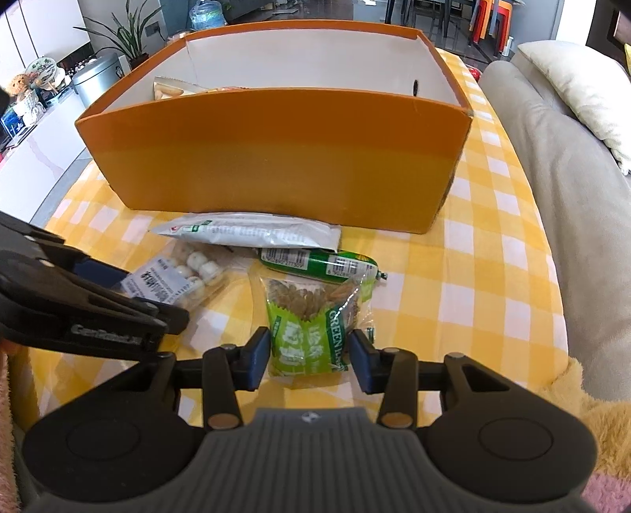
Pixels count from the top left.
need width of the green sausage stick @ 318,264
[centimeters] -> 2 centimeters
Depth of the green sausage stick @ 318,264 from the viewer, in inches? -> 8 inches
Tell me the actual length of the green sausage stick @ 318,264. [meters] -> 0.08 meters
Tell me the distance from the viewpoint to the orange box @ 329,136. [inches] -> 6 inches
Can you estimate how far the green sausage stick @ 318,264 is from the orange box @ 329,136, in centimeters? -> 8 centimeters
